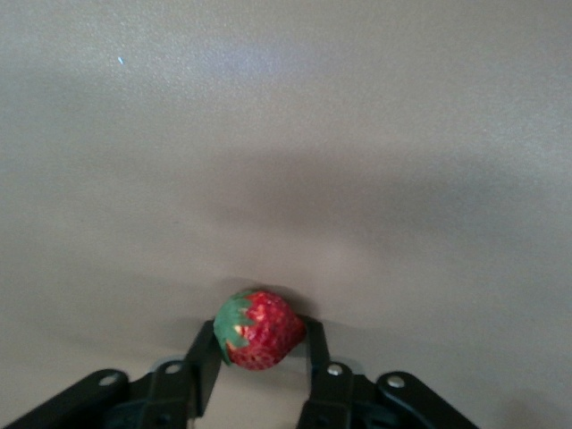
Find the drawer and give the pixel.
no drawer in this image
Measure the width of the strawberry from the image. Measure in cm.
3.4
